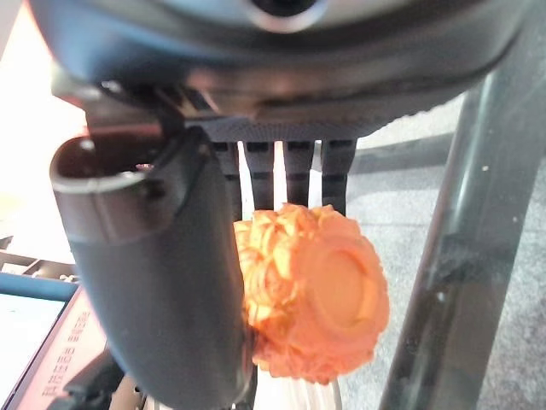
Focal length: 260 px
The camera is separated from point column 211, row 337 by 0.07m.
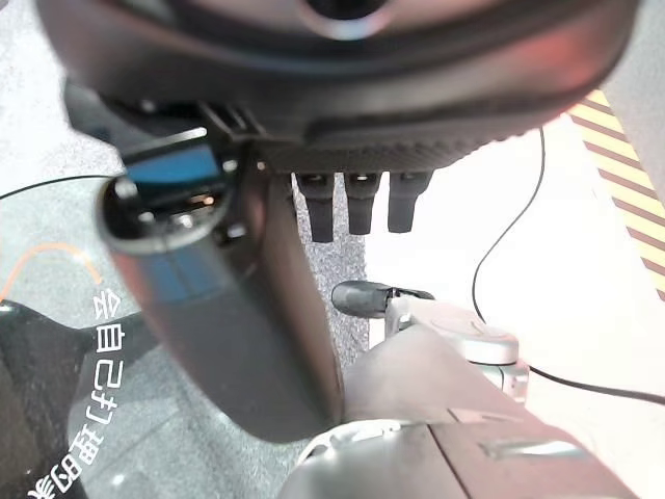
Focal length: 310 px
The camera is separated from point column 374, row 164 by 0.07m.
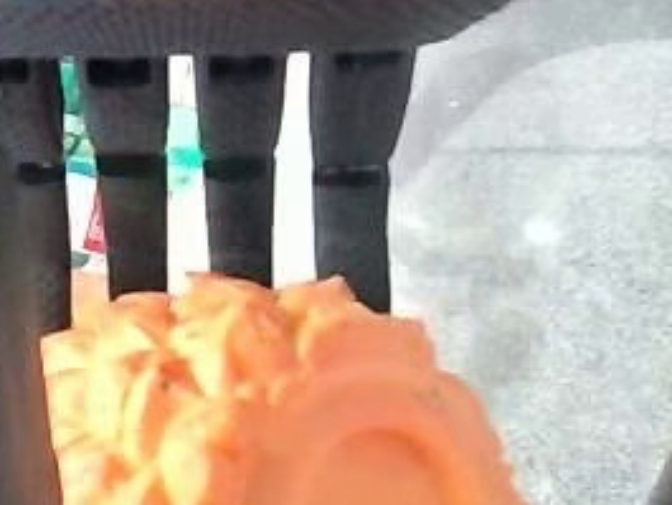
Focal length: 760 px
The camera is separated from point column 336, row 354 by 0.10m.
